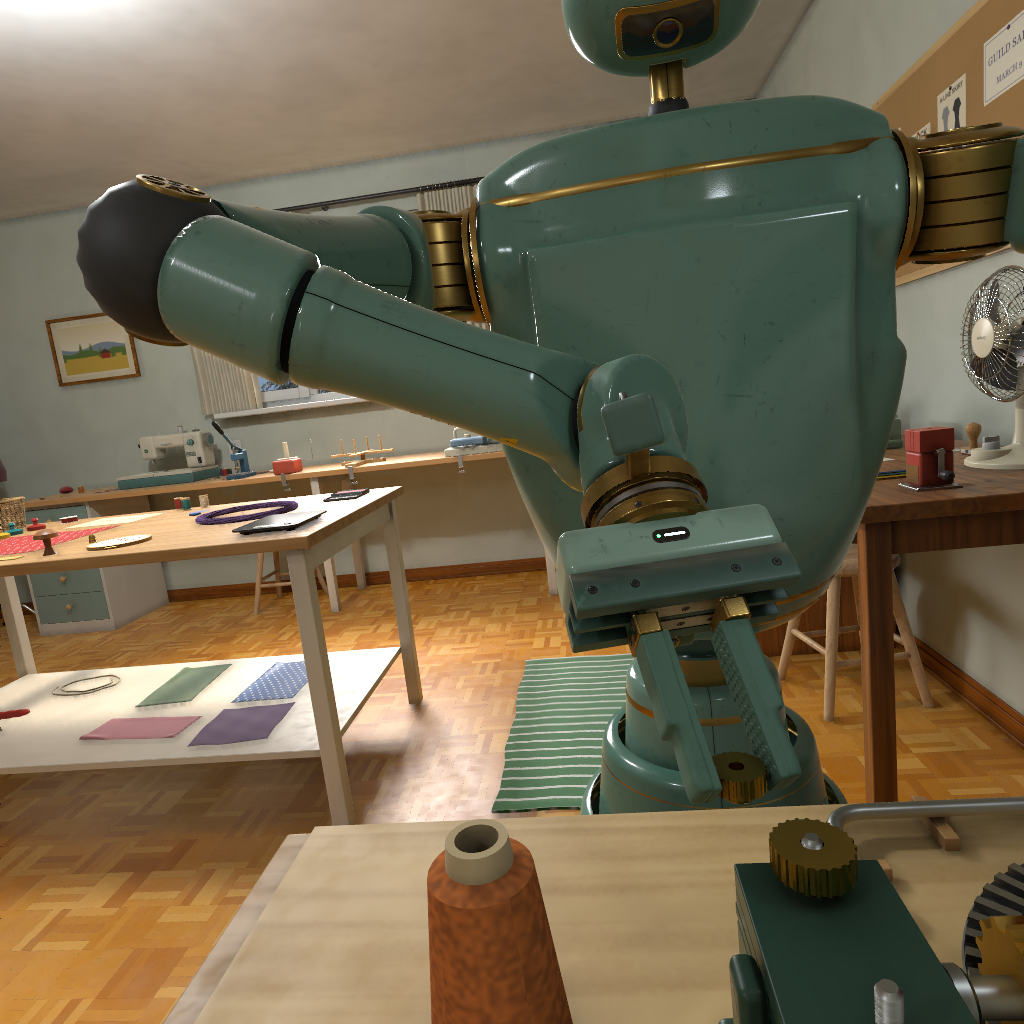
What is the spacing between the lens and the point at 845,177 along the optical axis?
0.58 m

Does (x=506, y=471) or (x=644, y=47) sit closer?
(x=644, y=47)

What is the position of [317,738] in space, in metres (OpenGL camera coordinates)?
(-0.509, -0.593, -1.789)

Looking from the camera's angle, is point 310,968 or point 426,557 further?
point 426,557

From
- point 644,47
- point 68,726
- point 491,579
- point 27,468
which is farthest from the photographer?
point 27,468

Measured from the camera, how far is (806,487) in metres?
0.61

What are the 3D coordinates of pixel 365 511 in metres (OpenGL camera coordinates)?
(-0.422, 0.001, -1.970)

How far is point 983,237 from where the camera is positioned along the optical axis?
1.885 feet

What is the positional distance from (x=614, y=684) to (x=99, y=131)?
10.854 ft

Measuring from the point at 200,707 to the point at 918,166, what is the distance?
2.17m

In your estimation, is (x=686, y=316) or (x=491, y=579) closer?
(x=686, y=316)

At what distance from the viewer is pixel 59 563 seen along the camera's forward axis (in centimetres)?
163.2

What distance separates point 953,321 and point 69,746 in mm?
2751

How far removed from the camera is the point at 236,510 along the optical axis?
85.23 inches

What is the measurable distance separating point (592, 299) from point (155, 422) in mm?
4301

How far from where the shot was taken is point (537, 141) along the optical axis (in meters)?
3.73

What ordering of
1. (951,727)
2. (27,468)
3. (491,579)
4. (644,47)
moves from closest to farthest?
(644,47), (951,727), (491,579), (27,468)

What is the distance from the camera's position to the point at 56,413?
428.7 cm

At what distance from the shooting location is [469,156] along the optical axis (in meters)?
3.78

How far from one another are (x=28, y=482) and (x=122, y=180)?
2.01 m

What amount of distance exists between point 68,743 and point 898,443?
2.46 m

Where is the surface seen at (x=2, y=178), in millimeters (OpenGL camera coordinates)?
(-2610, 1708, -3503)

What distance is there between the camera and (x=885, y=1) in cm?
213.1
